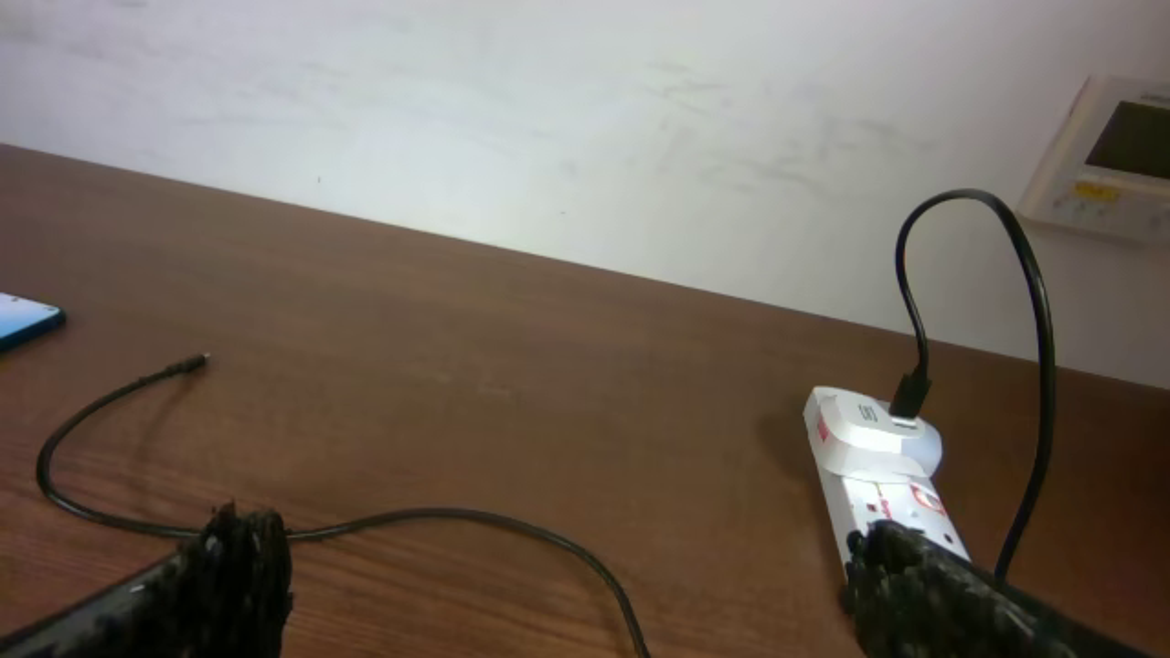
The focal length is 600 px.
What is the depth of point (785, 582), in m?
0.312
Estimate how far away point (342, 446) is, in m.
0.344
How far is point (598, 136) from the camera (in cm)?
57.0
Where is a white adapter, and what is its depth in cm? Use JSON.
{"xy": [874, 448], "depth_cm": 34.0}
